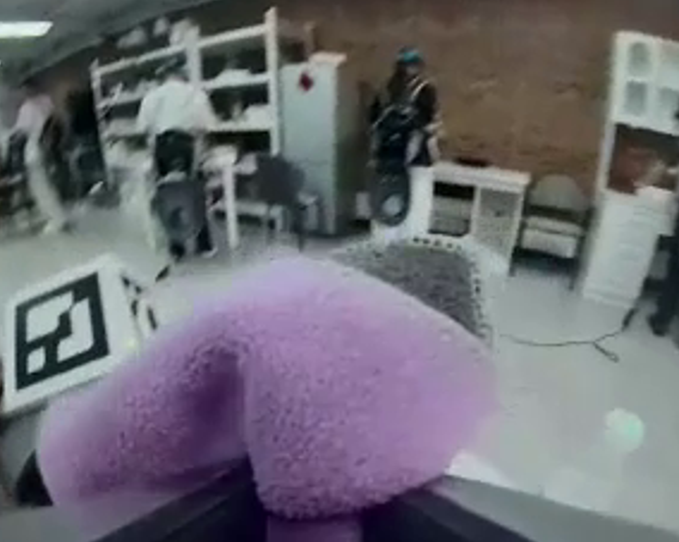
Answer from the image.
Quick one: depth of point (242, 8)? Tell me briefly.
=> Looking through the camera, point (242, 8) is about 3.47 metres away.
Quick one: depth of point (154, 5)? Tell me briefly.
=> Looking through the camera, point (154, 5) is about 3.80 metres away.
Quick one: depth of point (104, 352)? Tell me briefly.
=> Looking through the camera, point (104, 352) is about 0.13 metres away.
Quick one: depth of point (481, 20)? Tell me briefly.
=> Looking through the camera, point (481, 20) is about 2.62 metres away.
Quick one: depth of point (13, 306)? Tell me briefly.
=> Looking through the camera, point (13, 306) is about 0.14 metres away.
